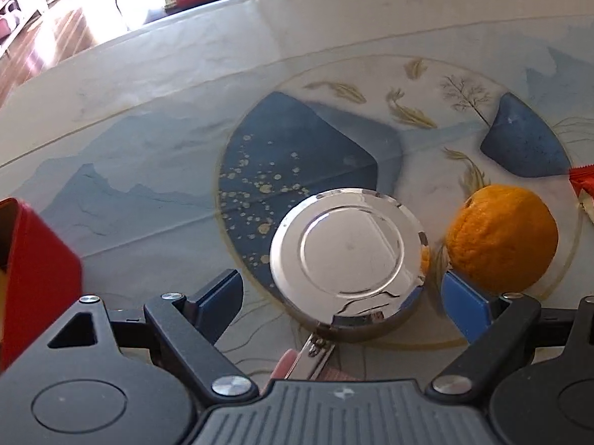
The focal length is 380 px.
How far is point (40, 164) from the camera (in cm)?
25.7
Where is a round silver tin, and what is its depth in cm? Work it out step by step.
Pixel: (347, 255)
Endpoints: (270, 250), (423, 274)
Apparent size = √((423 − 270)² + (274 − 250)²) = 155 px
True size ≈ 7.3 cm
Distance from the camera = focal length × true size ÷ apparent size = 380 × 7.3 ÷ 155 = 17.9 cm
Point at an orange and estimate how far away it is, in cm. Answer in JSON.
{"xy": [503, 245], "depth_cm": 15.1}
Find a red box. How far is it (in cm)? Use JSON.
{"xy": [40, 267], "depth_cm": 14.8}
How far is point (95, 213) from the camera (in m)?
0.223
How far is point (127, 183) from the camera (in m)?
0.239
